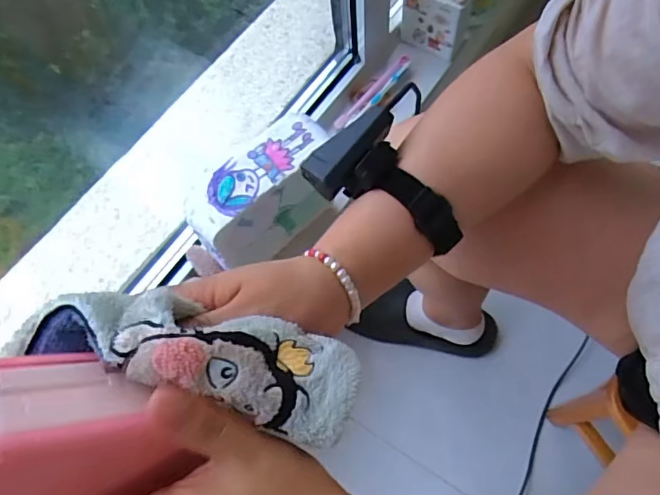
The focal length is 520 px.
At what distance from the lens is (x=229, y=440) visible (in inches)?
9.65

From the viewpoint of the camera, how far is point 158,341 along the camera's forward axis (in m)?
0.238

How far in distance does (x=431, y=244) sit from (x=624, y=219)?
0.227 metres

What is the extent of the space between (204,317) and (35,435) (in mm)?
93

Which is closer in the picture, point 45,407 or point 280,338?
point 45,407

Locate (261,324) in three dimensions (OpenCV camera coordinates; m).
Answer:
(-0.035, 0.040, 0.272)

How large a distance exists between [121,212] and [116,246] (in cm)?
6.3

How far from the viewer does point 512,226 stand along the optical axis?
45.5 centimetres

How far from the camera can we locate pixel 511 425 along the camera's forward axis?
82.4cm

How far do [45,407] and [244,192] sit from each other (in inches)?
15.55

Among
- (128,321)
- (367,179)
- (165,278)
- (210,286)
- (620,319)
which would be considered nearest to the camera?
(128,321)

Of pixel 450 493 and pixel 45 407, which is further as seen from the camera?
pixel 450 493

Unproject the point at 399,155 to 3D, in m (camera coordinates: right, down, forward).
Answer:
(0.049, -0.064, 0.358)

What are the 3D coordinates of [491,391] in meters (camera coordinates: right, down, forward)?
(0.273, 0.244, 0.844)

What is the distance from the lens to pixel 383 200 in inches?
13.30

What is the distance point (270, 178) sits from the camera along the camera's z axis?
60.5 cm

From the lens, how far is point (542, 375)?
835 mm

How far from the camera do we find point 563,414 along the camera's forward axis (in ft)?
2.509

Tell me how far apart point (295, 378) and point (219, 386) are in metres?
0.035

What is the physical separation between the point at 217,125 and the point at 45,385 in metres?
0.718

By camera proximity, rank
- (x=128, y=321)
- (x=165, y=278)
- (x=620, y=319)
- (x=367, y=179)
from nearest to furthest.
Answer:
(x=128, y=321) < (x=367, y=179) < (x=620, y=319) < (x=165, y=278)

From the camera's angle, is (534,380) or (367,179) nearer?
(367,179)

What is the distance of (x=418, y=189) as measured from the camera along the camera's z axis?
34.1 cm
